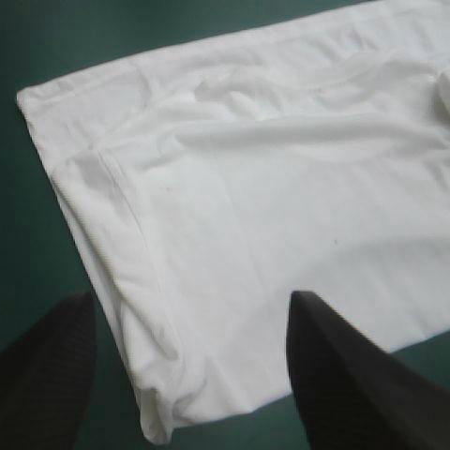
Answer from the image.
Lateral shift needed to align the end effector with the T-shirt at (289, 206), in millimeters?
Laterally, the T-shirt at (289, 206) lies away from the gripper tips by 90 mm to the right.
How far away along the pointing direction is the T-shirt at (289, 206) from the gripper fingertips, in millimeters?
Counting only the direction the gripper points, the T-shirt at (289, 206) is ahead of the jaw tips by 290 mm.
